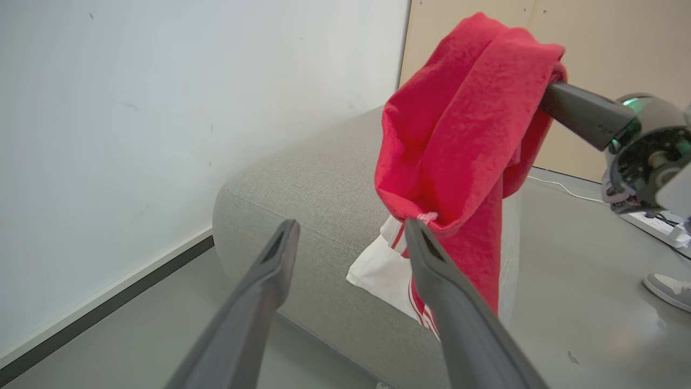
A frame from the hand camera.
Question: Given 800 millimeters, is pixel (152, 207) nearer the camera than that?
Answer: yes

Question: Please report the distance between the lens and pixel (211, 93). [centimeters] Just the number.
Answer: 65.5

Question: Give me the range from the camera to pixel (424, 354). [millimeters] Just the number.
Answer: 357

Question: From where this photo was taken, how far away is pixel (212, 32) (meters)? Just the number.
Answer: 0.607

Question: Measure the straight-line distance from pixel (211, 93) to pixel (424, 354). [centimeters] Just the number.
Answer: 72.9

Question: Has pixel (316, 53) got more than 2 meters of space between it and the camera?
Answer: no

